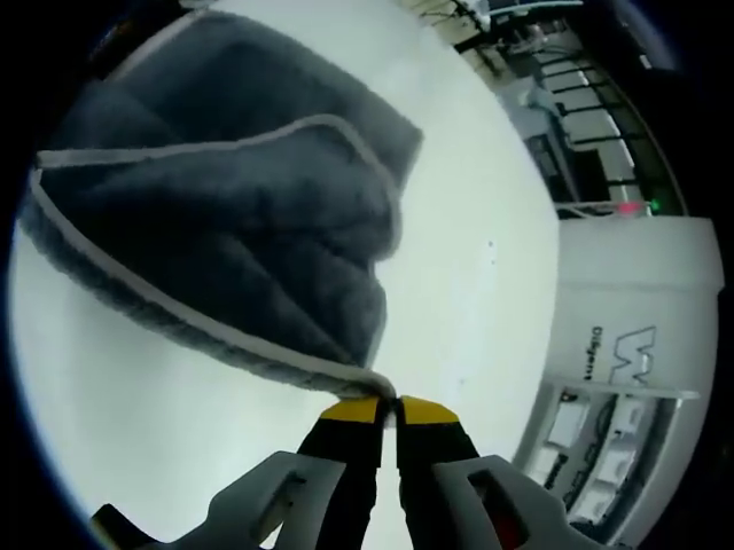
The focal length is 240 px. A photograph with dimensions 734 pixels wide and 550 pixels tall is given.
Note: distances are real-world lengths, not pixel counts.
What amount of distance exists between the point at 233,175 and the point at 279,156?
1.58 inches

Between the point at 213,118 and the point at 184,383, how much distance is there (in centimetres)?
20.1

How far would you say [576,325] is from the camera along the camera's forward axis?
5.988 ft

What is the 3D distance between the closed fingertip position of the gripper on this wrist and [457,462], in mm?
72

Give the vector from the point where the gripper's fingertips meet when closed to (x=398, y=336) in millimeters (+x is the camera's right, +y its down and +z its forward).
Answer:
(5, -4, 120)

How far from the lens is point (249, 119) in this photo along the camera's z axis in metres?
0.14

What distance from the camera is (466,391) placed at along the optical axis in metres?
0.34

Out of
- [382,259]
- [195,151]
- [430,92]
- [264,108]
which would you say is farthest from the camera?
[430,92]

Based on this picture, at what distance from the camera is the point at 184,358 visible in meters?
0.12

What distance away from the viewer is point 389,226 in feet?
0.77

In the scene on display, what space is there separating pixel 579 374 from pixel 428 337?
7.912ft

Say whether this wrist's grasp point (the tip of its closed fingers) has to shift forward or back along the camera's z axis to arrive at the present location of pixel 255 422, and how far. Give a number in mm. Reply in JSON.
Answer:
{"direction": "forward", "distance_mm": 27}

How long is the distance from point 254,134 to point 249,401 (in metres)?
0.21

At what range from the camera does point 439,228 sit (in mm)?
289

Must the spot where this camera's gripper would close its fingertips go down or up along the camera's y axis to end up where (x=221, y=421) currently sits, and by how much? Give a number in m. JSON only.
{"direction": "down", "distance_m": 0.050}

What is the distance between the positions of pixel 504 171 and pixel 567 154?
223.8cm

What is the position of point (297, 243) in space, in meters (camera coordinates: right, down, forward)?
(-0.063, -0.032, 0.170)

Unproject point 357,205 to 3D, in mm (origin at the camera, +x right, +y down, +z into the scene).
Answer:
(-22, -71, 203)

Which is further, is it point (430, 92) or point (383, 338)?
point (430, 92)

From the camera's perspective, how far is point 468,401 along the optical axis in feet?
1.14

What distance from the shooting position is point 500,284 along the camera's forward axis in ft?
1.31

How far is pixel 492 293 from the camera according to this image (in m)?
0.38

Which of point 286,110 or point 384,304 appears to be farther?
point 384,304

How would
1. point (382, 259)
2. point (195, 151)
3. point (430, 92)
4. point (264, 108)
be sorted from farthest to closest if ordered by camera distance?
point (430, 92)
point (382, 259)
point (264, 108)
point (195, 151)

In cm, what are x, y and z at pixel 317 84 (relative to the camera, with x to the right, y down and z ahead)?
(-6.4, -19.7, 16.8)

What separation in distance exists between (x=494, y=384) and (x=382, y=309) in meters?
0.33

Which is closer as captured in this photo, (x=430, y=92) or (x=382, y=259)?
(x=382, y=259)
